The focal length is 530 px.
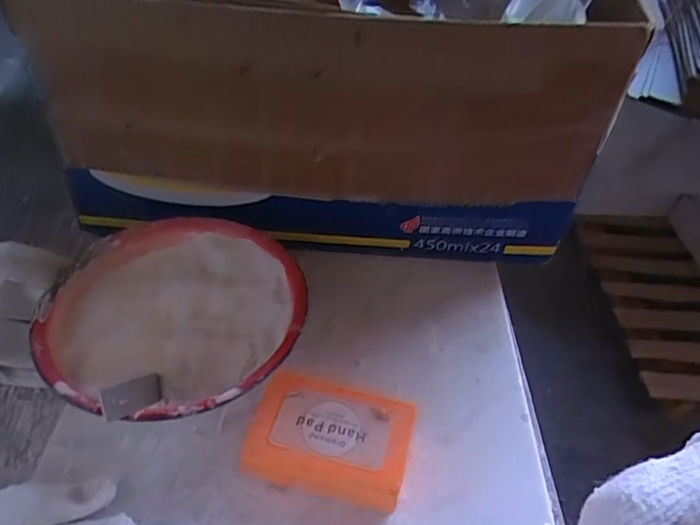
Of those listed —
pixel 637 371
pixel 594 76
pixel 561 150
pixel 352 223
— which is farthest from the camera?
pixel 637 371

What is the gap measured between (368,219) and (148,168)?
17.3 cm

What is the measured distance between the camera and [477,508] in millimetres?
315

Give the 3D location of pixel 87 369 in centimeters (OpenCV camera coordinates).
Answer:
(-16.0, 6.5, 32.3)

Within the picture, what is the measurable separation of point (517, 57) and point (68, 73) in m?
0.289

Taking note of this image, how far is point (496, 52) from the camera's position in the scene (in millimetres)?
320

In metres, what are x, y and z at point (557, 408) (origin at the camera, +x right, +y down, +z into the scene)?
(0.476, 0.334, 1.220)

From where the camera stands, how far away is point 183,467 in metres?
0.319

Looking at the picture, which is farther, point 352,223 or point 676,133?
point 676,133

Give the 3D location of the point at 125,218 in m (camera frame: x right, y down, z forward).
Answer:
(-0.186, -0.037, 0.441)

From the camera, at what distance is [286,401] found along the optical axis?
1.053 feet

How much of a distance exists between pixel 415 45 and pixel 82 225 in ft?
1.028

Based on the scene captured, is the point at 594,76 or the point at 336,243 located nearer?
the point at 594,76

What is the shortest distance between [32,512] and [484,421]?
27.0 centimetres

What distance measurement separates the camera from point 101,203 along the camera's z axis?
1.413 ft

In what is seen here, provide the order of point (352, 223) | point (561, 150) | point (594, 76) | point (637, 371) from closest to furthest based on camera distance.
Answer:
point (594, 76)
point (561, 150)
point (352, 223)
point (637, 371)

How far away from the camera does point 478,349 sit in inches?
15.64

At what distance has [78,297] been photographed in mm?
355

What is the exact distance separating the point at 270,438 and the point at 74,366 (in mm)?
128

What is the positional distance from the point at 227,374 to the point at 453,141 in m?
0.215

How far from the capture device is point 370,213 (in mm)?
424

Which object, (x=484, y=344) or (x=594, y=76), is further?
(x=484, y=344)

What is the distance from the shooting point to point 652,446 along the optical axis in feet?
3.672
